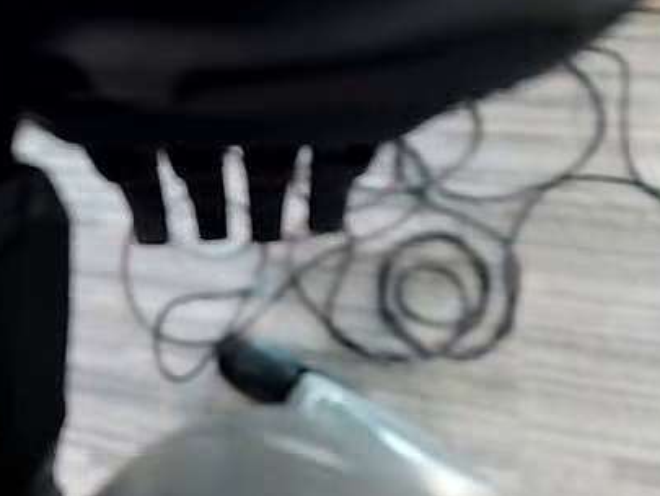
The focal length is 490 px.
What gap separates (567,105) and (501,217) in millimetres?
164

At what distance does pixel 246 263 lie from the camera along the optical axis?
1.949 feet

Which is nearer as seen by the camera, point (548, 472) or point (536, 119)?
point (548, 472)

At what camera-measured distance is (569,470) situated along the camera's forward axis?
1.665 ft

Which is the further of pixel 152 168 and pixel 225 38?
pixel 152 168

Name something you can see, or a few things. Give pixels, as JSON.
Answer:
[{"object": "grey floor", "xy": [590, 366]}]

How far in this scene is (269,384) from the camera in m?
0.523

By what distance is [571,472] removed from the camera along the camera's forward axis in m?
0.507

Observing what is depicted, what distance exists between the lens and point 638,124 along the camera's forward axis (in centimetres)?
59.9

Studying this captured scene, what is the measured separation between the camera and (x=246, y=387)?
53.4 centimetres

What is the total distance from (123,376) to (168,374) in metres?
0.059

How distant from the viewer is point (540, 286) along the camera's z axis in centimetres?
55.8

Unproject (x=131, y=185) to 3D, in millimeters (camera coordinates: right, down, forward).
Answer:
(-44, -14, 102)

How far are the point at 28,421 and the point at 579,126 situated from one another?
0.649m

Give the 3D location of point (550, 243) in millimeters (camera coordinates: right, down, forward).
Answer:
(238, -5, 569)

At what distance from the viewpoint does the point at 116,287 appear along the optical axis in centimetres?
59.9

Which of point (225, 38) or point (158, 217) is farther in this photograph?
point (158, 217)

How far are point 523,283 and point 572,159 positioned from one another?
15.9cm
